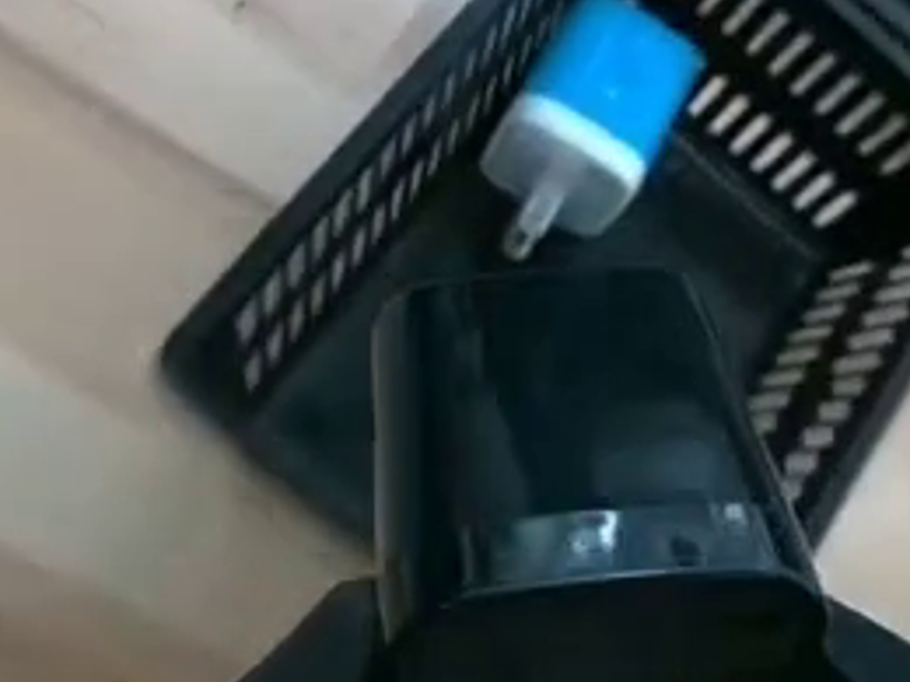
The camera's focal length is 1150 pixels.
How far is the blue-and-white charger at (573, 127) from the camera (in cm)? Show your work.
Physical size: about 3.1 cm
Edges: (519, 95), (648, 173)
Apparent size = sqrt((648 - 519)^2 + (173 - 95)^2) = 151 px
Depth = focal length * physical size / apparent size = 1150 * 3.1 / 151 = 23.6 cm
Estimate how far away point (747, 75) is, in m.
0.26
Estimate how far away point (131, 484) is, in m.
0.23
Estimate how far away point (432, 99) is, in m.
0.21
